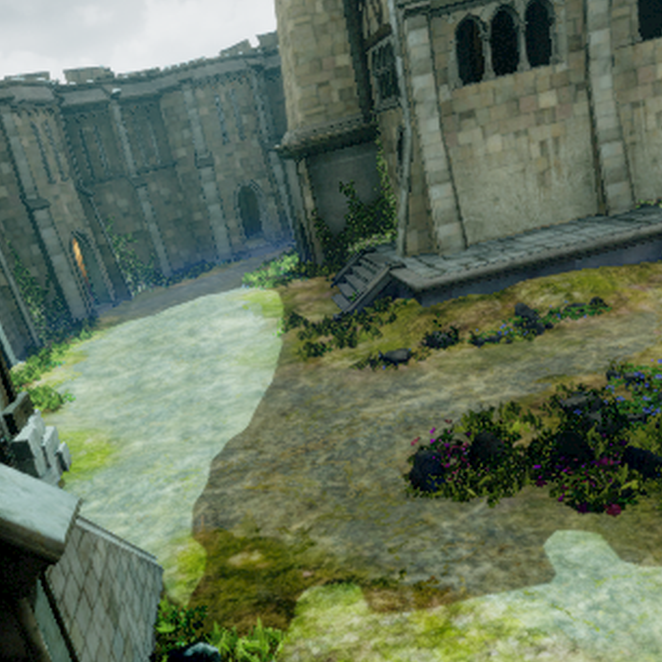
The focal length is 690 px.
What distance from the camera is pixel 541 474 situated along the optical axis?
1003 centimetres

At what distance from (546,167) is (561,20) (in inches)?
151

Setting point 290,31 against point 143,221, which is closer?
point 290,31

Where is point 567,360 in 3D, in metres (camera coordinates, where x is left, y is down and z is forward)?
(-4.58, 0.70, 14.62)

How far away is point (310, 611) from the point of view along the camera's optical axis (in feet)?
26.2

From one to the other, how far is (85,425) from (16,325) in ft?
40.9

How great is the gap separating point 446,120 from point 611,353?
32.2 feet

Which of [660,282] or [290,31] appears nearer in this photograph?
[660,282]

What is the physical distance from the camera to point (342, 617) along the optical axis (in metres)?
7.80

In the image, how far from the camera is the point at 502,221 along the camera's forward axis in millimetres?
22123

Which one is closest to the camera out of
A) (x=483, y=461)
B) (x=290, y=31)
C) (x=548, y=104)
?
(x=483, y=461)

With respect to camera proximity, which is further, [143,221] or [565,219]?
[143,221]

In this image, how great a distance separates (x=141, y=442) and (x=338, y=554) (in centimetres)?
685

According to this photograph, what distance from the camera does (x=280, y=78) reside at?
138 ft

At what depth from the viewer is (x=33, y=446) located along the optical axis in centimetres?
1159

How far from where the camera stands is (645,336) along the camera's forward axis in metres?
15.1

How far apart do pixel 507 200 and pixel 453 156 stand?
207 centimetres

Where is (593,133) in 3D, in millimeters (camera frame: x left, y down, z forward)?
(-7276, -5445, 22067)

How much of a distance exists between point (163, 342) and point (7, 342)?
627 centimetres

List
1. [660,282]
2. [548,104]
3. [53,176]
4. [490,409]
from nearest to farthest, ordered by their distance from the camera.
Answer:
[490,409], [660,282], [548,104], [53,176]

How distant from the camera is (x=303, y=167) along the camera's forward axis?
26.3 metres

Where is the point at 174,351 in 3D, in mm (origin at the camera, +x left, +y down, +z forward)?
(4966, 700, 21147)

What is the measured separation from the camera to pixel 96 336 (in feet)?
88.0
